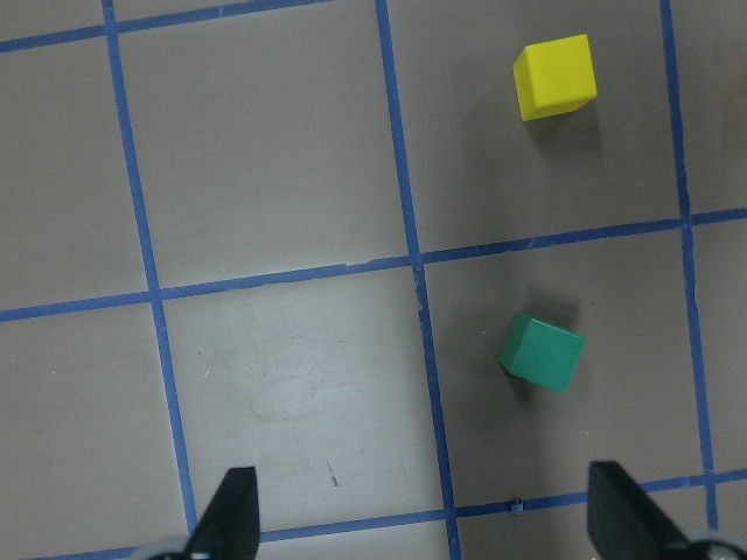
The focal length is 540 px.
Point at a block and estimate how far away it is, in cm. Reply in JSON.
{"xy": [553, 70], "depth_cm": 42.6}
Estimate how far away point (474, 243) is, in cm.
48.4
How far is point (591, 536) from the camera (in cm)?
14.5
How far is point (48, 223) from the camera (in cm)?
48.8
